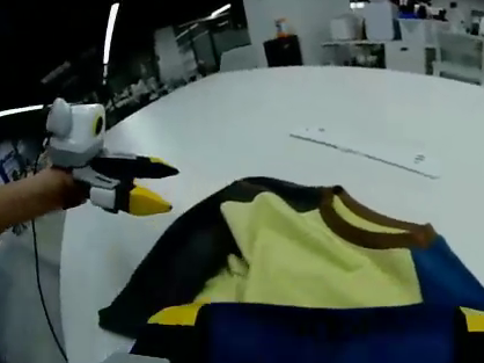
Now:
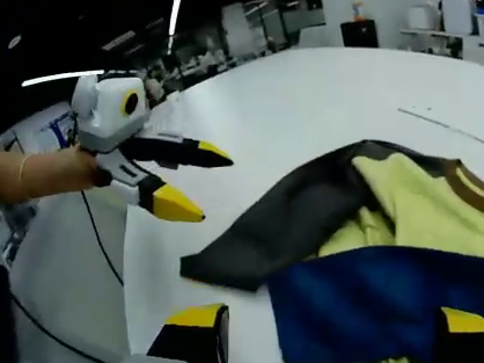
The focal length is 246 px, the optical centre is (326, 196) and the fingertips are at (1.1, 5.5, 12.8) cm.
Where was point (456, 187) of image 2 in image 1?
[330, 219]
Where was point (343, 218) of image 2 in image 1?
[217, 266]
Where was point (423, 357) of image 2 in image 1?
out of view
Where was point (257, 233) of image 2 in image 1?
[148, 286]
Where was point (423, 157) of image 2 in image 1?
[299, 188]
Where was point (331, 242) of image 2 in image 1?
[205, 291]
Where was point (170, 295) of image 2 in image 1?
[95, 343]
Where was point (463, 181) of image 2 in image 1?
[338, 212]
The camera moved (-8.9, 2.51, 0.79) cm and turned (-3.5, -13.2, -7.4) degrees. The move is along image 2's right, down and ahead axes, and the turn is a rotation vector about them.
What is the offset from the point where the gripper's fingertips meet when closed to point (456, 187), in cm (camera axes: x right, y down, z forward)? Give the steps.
Same point in image 1: (330, 219)
Lens distortion: too large to triangulate
Depth ≈ 26.2 cm
Right of the camera ≈ 15.4 cm
Down from the camera ≈ -1.1 cm
Offset = (right, down, depth) − fingertips = (15.4, -1.1, 26.2) − (1.1, 5.5, 12.8) = (14.3, -6.6, 13.4) cm
If I closed now, would that point be between the fingertips? no
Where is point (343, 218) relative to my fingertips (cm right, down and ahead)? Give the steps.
Same point in image 1: (217, 266)
Lens distortion: too large to triangulate
Depth ≈ 25.1 cm
Right of the camera = (x − centre x) × depth ÷ focal length = (343 − 326) × 25.1 ÷ 246 = 1.7 cm
Down from the camera = (y − centre y) × depth ÷ focal length = (218 − 196) × 25.1 ÷ 246 = 2.2 cm
Offset = (right, down, depth) − fingertips = (1.7, 2.2, 25.1) − (1.1, 5.5, 12.8) = (0.6, -3.3, 12.3) cm
If I closed now, would that point be between the fingertips? no
